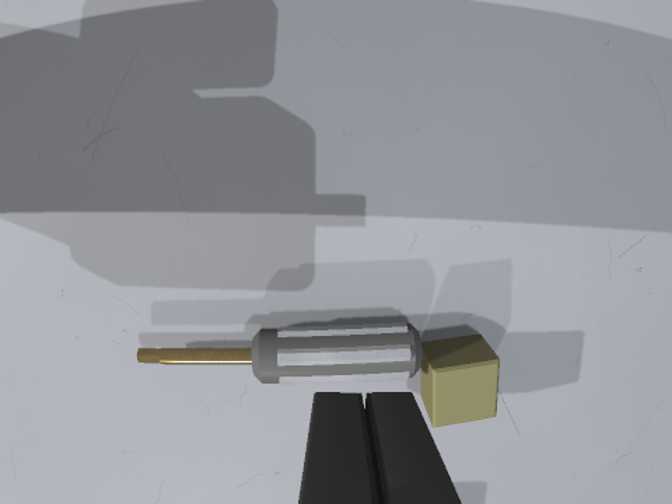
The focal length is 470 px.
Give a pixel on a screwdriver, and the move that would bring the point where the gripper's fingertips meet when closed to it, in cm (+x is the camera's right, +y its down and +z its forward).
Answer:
[312,354], offset (-1.4, 0.2, 7.2)

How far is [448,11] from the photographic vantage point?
157mm

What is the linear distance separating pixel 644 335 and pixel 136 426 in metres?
0.248

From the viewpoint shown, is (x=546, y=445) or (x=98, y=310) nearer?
(x=98, y=310)

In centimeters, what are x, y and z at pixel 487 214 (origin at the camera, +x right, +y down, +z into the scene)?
(5.9, -1.4, 17.5)

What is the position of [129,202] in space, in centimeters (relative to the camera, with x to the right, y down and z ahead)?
(-8.1, -2.0, 16.9)

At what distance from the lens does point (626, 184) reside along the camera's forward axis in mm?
174

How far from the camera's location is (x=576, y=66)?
16.2 centimetres

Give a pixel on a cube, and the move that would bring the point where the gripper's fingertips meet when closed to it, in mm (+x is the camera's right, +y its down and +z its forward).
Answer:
[459, 380], offset (40, 12, 72)

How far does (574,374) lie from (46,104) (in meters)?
0.261

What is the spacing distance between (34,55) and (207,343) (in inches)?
5.64

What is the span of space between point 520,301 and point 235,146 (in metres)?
0.130

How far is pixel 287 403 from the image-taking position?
191 mm

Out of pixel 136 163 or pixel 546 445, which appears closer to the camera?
pixel 136 163

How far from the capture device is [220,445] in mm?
196

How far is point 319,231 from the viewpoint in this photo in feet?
0.572

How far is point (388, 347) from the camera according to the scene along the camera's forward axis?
0.164m

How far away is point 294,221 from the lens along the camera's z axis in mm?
173
